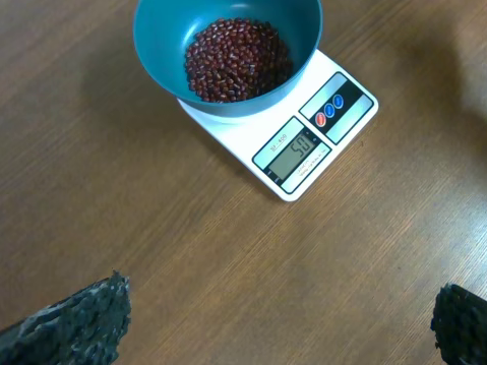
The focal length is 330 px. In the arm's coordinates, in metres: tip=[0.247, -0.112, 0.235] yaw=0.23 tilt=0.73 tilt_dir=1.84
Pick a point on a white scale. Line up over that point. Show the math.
White scale: at (285, 140)
Where the gripper would land: (295, 282)
Error right in the picture ≈ -0.010 m
Error up in the picture ≈ 0.144 m
Picture right, in the arm's axes = (cos(yaw), sin(yaw)) = (cos(0.23), sin(0.23)) = (0.974, 0.228)
Picture up, in the arm's axes = (-sin(yaw), cos(yaw)) = (-0.228, 0.974)
Move = error right · picture right + error up · picture up = -0.010 · (0.974, 0.228) + 0.144 · (-0.228, 0.974) = (-0.043, 0.138) m
New position = tip + move = (0.247, -0.112) + (-0.043, 0.138) = (0.204, 0.026) m
Distance to move = √((-0.043)² + 0.138²) = 0.145 m
Lined up before the move (within 0.02 m)? 0.145 ≥ 0.02, so no
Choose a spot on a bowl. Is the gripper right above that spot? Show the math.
Bowl: at (170, 19)
Where the gripper would land: (295, 282)
Error right in the picture ≈ -0.125 m
Error up in the picture ≈ 0.254 m
Picture right, in the arm's axes = (cos(yaw), sin(yaw)) = (cos(0.23), sin(0.23)) = (0.974, 0.228)
Picture up, in the arm's axes = (-sin(yaw), cos(yaw)) = (-0.228, 0.974)
Move = error right · picture right + error up · picture up = -0.125 · (0.974, 0.228) + 0.254 · (-0.228, 0.974) = (-0.180, 0.219) m
New position = tip + move = (0.247, -0.112) + (-0.180, 0.219) = (0.067, 0.107) m
Distance to move = √((-0.180)² + 0.219²) = 0.283 m
Lined up (within 0.02 m)? 0.283 ≥ 0.02, so no
